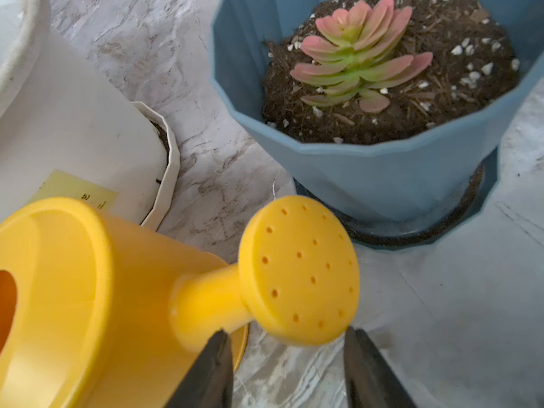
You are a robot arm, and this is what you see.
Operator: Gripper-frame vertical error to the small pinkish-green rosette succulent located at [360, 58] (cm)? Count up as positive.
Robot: 6.9
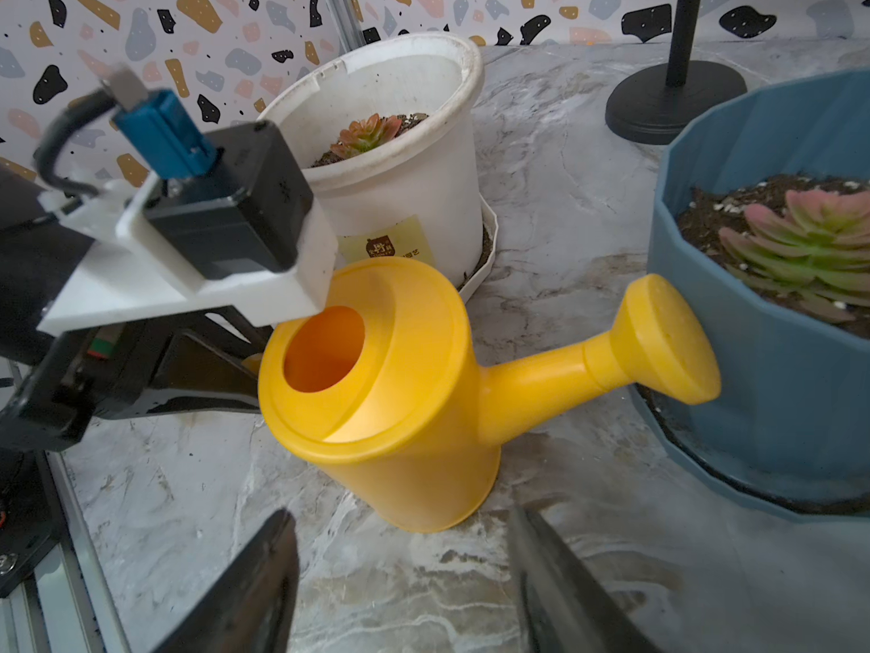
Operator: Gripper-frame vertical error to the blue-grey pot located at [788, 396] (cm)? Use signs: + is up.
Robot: 0.5
